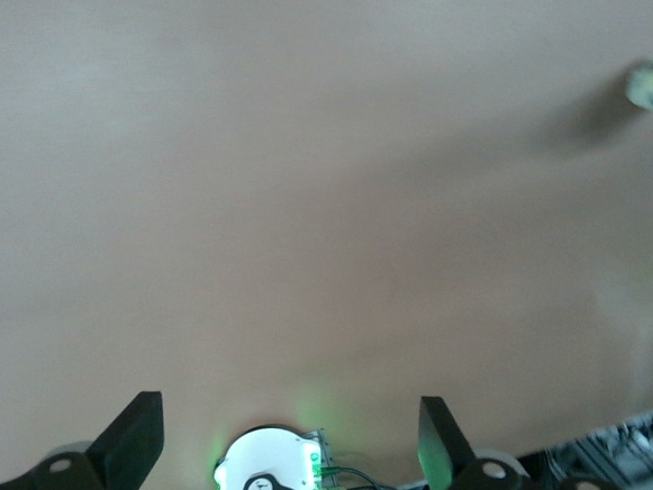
> What depth would a depth sensor at the camera report for the spot at pixel column 518, row 111?
A) 8 inches
B) 24 inches
C) 42 inches
D) 14 inches
B
> The spot at pixel column 560, row 343: more than 61 inches from the lens or not?
A) Yes
B) No
B
> Give the depth of the spot at pixel column 465, row 334 relative to the camera.
A) 29 inches
B) 17 inches
A
> How far into the scene is the spot at pixel column 170, row 417, counting from the camera?
A) 28 inches
B) 53 inches
C) 195 inches
D) 102 inches
A
> How much is the distance from the spot at pixel column 256, row 5 to the spot at pixel column 94, row 336?
A) 2 inches
B) 20 inches
C) 10 inches
D) 5 inches
B
> Now find how far the spot at pixel column 518, row 111 is from the spot at pixel column 504, row 110.
A) 2 inches
B) 1 inch
B
